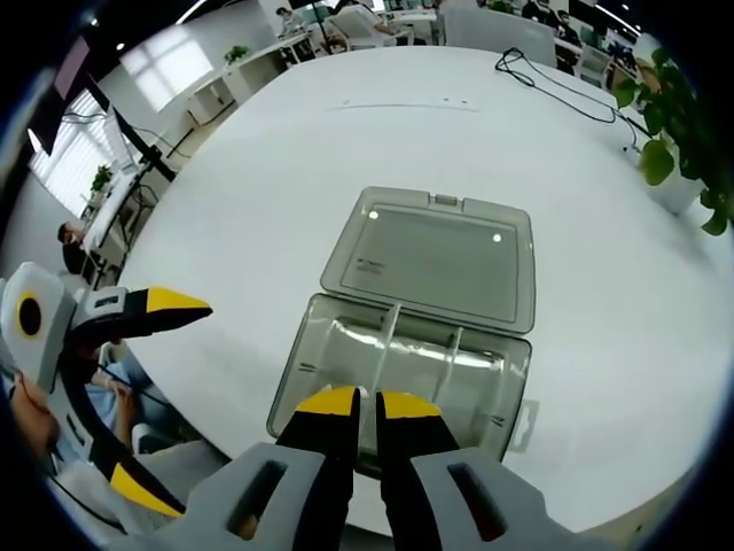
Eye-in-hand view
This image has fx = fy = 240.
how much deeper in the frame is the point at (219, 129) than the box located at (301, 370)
Around 0.37m.
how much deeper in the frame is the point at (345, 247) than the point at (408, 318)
Around 0.04m.
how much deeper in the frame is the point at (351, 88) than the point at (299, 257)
Around 0.17m.
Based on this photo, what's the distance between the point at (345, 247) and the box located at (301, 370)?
Around 0.11m.
